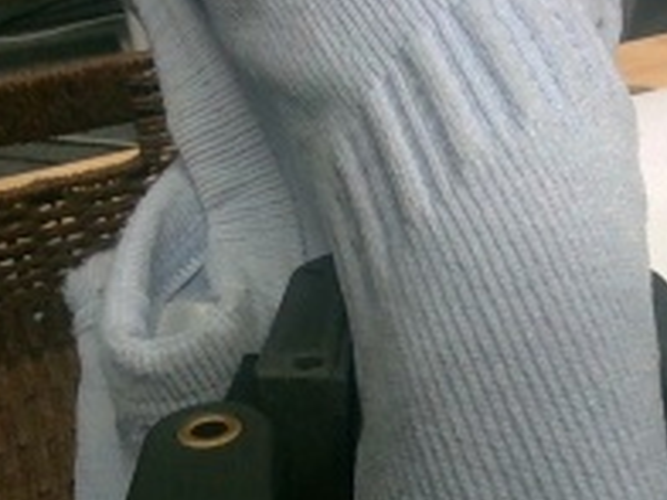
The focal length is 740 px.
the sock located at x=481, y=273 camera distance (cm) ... 7.3
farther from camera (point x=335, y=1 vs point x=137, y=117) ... point x=137, y=117
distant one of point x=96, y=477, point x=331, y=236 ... point x=96, y=477
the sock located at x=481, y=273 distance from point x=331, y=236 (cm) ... 2.1
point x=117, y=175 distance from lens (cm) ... 35.4
